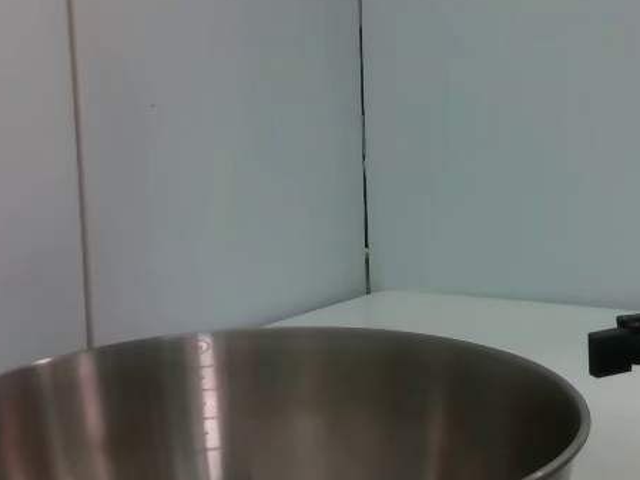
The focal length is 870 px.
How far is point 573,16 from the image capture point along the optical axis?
0.831m

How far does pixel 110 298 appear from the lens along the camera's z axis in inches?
27.09

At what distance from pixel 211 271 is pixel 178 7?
230mm

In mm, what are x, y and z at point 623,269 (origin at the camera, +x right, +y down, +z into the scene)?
(288, 28, 823)

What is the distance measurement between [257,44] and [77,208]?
0.259 m

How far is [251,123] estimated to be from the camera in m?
0.817

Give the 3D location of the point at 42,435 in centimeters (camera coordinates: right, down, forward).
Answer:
(-9.8, 6.9, 31.5)

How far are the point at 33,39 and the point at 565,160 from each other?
50.1cm

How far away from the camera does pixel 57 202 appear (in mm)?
645

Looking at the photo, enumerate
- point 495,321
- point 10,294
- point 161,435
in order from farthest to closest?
point 495,321 → point 10,294 → point 161,435

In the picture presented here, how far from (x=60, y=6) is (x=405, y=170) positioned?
1.411ft

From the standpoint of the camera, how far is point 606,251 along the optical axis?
83.1cm

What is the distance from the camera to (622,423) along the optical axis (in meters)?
0.524

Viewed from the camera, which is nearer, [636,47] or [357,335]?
[357,335]

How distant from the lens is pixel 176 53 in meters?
0.735

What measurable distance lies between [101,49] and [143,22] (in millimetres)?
51

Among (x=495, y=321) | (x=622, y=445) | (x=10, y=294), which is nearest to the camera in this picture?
(x=622, y=445)

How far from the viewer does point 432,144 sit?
3.049 ft

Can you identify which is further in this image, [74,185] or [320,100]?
[320,100]

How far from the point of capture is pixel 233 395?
369 mm

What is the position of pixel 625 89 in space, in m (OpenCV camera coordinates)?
(0.286, -0.142, 0.810)

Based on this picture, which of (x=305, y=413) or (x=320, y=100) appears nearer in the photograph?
(x=305, y=413)

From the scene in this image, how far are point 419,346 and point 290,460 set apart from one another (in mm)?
71
